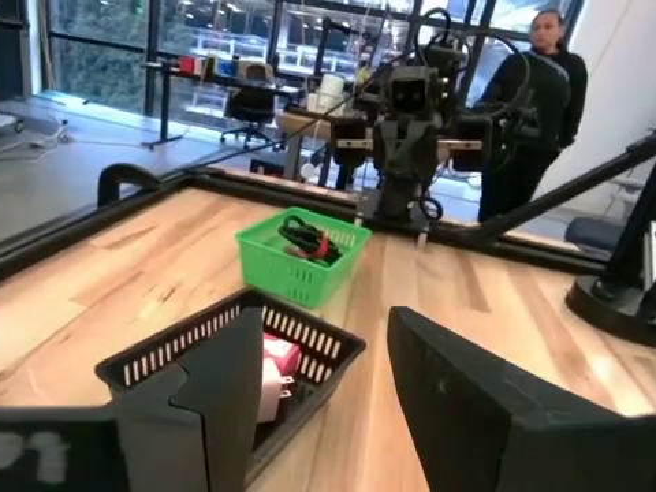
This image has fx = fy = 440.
Q: Which sits closer to the camera, the surface at column 30, row 148 or the surface at column 342, row 142, in this frame?
(1) the surface at column 342, row 142
(2) the surface at column 30, row 148
A: 1
Q: Which sits closer to the camera, the surface at column 494, row 361 or the table near column 465, row 301, in this frame?
(1) the table near column 465, row 301
(2) the surface at column 494, row 361
A: 2
Q: Which sits closer to the camera, the surface at column 309, row 161 or the surface at column 272, row 338, in this frame?
(1) the surface at column 272, row 338
(2) the surface at column 309, row 161
A: 1
Q: So how far is the surface at column 330, row 237 from the table near column 465, row 301?
(1) 19.0 centimetres
(2) 10.2 centimetres
A: 1
Q: How far apart, point to point, are the surface at column 494, row 361 and the surface at column 272, row 338?
(1) 102.9 centimetres
(2) 53.8 centimetres
(3) 28.1 centimetres
A: 3
